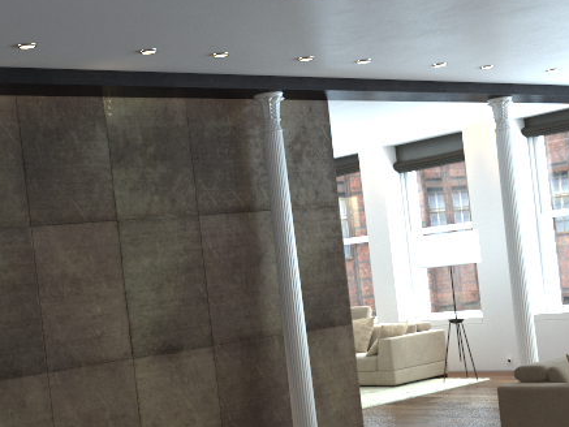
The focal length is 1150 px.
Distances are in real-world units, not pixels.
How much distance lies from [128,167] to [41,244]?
955 millimetres

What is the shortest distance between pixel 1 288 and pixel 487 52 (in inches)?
162

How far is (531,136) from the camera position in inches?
551

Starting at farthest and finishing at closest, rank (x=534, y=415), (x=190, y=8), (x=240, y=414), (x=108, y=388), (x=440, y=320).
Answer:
1. (x=440, y=320)
2. (x=240, y=414)
3. (x=108, y=388)
4. (x=534, y=415)
5. (x=190, y=8)

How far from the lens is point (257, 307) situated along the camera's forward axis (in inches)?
359

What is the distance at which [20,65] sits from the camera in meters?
7.36

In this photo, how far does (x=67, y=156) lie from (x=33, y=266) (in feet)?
2.72

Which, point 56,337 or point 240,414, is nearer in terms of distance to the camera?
point 56,337

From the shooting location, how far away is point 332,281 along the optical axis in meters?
9.71

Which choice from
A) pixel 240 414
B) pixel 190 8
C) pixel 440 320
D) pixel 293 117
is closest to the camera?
pixel 190 8

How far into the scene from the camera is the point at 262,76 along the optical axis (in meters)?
8.84

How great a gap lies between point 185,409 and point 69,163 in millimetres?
2019

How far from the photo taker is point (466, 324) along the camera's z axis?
14470 millimetres

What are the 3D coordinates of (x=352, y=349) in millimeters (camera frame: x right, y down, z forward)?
(571, 1153, 9775)

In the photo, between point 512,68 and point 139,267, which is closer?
point 139,267

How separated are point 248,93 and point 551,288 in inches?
250

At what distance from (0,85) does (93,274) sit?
4.98 ft

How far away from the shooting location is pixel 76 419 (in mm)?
7867

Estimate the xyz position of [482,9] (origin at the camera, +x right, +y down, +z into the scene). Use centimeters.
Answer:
(123, -127, 745)

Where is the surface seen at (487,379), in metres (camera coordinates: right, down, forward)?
(2.32, 1.90, 13.28)

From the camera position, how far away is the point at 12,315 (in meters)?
7.63

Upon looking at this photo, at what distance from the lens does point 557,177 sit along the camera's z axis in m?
13.9

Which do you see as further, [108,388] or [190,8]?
[108,388]
